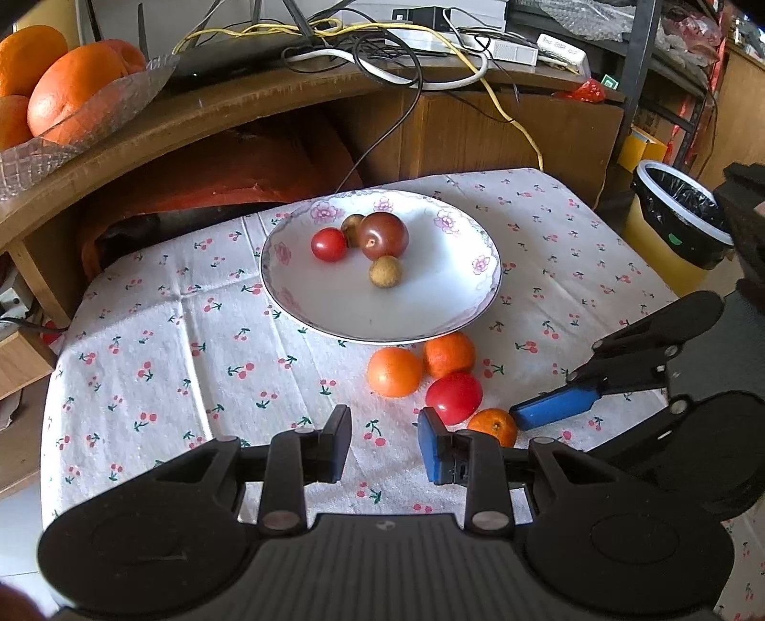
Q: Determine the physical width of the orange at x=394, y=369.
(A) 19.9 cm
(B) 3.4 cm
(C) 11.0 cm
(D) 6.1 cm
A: B
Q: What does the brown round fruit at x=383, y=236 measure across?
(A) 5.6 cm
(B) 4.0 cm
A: B
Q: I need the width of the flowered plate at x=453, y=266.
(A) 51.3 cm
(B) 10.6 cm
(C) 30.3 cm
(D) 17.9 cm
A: D
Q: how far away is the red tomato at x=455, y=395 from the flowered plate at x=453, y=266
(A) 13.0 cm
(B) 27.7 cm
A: A
